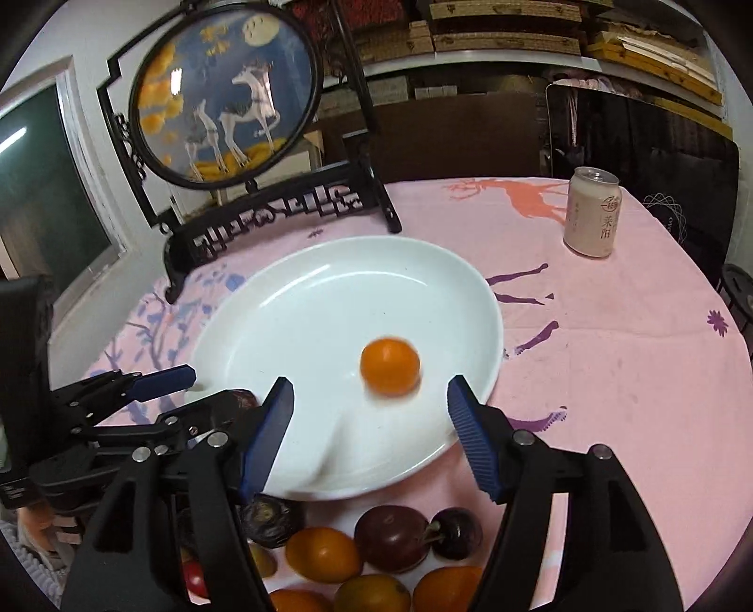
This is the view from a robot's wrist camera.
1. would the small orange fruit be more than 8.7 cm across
No.
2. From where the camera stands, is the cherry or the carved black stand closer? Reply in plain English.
That's the cherry.
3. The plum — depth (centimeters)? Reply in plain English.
Approximately 10.2 cm.
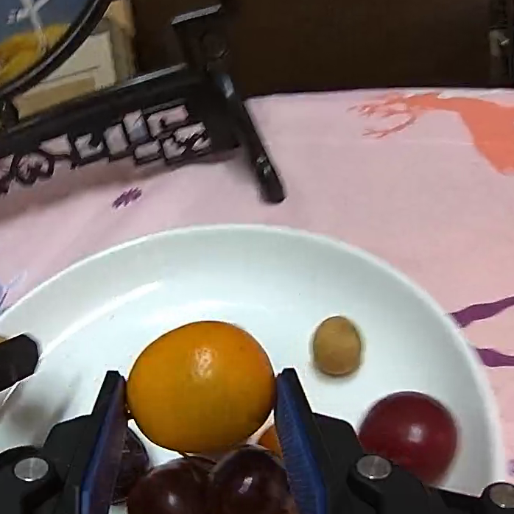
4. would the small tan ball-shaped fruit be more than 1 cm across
Yes.
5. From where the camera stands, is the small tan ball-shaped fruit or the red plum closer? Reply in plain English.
That's the red plum.
